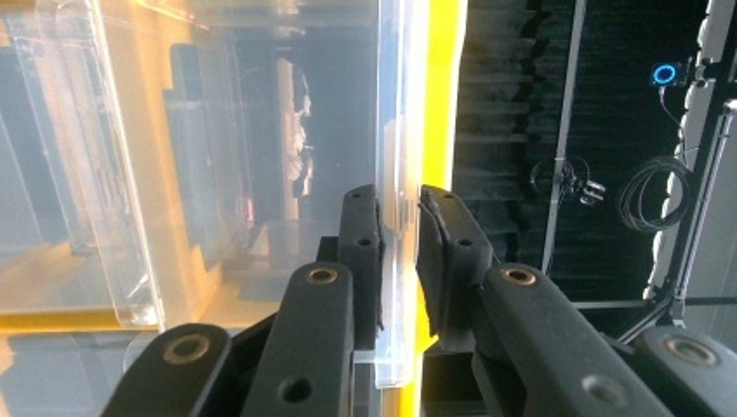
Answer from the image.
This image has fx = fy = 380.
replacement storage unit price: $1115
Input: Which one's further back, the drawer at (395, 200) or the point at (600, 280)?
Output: It would be the point at (600, 280).
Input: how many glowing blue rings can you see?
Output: just one
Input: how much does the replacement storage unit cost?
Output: it costs $1115.
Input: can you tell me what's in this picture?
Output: a black two-fingered gripper is closed around the edge of a clear plastic container with a yellow strip beside it, with a dark wall, cables and a glowing blue ring off to the right.
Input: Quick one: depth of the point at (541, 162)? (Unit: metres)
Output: Somewhere near 2.06 m.
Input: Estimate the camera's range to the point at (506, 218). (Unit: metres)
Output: It's 2.12 m away.
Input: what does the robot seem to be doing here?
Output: it looks like it's gripping the edge of a clear plastic bin or drawer, maybe to move it.
